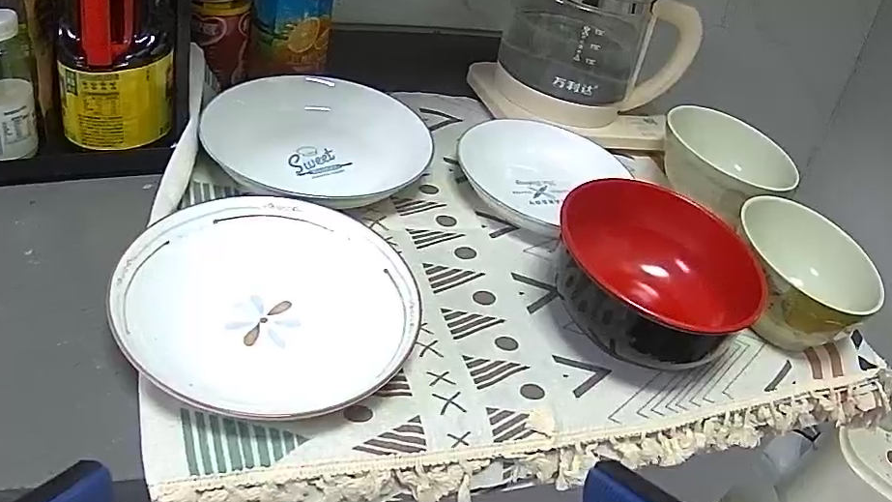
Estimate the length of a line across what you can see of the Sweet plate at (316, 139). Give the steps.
True size ≈ 19.4 cm
Edge pixels: (201, 119), (430, 160)
Size in pixels = √((430 − 201)² + (160 − 119)²) = 233 px
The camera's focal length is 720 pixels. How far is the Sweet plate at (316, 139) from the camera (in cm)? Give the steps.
Depth = focal length × true size / size in pixels = 720 × 19.4 / 233 = 59.9 cm
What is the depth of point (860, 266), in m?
0.519
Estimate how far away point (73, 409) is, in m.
0.401
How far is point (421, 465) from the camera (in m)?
0.411
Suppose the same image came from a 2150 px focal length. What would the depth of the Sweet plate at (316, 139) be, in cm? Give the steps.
Depth = focal length × true size / size in pixels = 2150 × 19.4 / 233 = 179.0 cm
